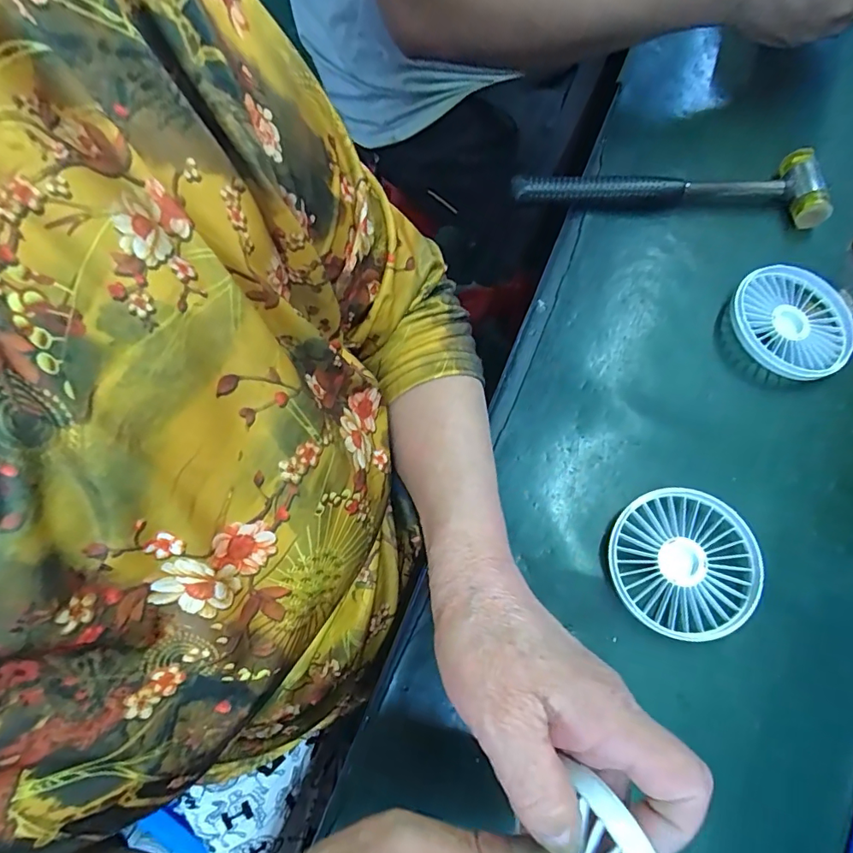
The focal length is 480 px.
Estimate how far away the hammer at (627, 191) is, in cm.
38.6
